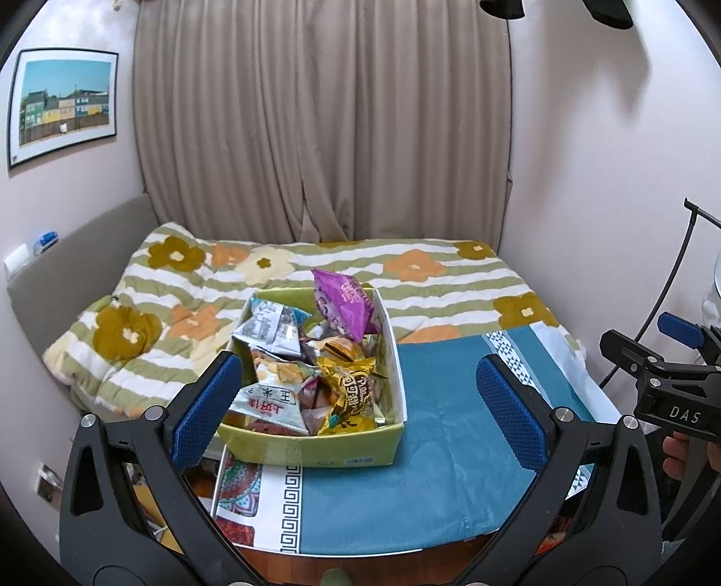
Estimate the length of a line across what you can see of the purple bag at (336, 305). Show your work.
Real size ≈ 8.4 cm
Endpoints: (322, 315), (362, 288)
Size in pixels = √((362 − 322)² + (315 − 288)²) = 48 px
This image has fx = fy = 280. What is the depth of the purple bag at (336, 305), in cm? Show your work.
Depth = focal length × real size ÷ size in pixels = 280 × 8.4 ÷ 48 = 49.0 cm
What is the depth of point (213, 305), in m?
1.046
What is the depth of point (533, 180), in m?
1.169
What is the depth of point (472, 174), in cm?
140.8
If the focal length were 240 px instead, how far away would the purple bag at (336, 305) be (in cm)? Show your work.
Depth = focal length × real size ÷ size in pixels = 240 × 8.4 ÷ 48 = 42.0 cm
